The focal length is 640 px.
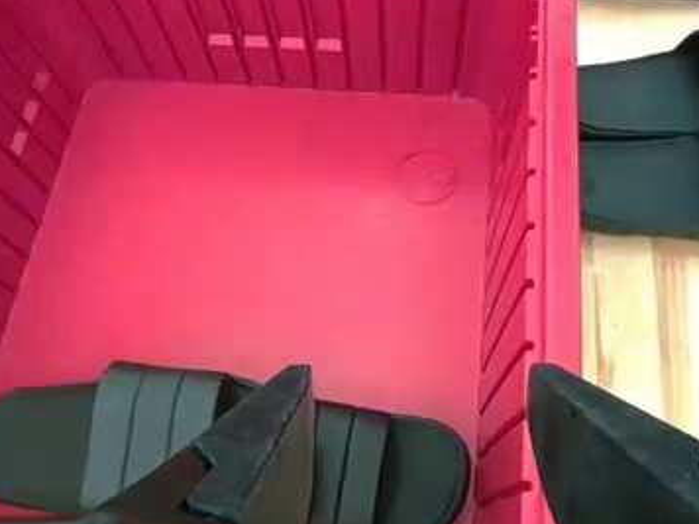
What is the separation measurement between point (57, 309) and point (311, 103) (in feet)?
0.939

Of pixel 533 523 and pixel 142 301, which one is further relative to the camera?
pixel 142 301

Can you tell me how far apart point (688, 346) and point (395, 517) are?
265 millimetres

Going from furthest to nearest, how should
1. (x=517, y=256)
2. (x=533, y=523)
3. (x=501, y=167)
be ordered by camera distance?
(x=501, y=167)
(x=517, y=256)
(x=533, y=523)

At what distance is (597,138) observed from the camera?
54.9 centimetres

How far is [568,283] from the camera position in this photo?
0.304 meters

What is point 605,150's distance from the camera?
0.546 m

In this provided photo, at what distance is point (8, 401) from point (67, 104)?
0.915 ft

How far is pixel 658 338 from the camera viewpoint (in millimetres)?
488

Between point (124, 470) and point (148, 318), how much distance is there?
167mm

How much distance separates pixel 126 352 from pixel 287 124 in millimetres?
245

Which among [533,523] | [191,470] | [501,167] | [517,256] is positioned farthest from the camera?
[501,167]

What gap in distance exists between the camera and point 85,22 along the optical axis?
0.551 meters

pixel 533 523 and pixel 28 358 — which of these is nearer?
pixel 533 523

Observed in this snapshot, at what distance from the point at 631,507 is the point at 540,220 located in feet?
0.870

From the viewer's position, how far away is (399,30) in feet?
1.731

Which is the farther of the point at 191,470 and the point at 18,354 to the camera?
the point at 18,354

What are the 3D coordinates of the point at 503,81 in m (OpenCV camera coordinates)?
(0.122, -0.143, 0.503)

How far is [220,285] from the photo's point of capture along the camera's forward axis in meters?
0.528

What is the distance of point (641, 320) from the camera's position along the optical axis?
494 mm

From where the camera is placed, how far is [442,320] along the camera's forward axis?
498mm

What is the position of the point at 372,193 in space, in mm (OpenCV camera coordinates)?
(20, -59, 553)

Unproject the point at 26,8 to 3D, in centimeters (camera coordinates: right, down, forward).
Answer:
(-25.8, -20.2, 51.5)
